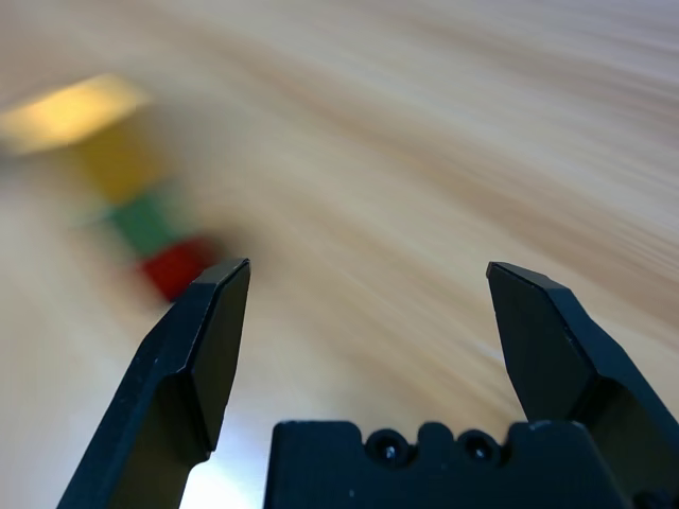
Depth of the spot at 406,388 from the viewer (inches)? A rough figure will do.
8
Measure the spot at 435,95 to the spot at 473,378, straight line. Answer in inches. A rough figure will do.
10
What's the distance from my viewpoint to the spot at 663,439 (inches)? A rough figure will do.
3
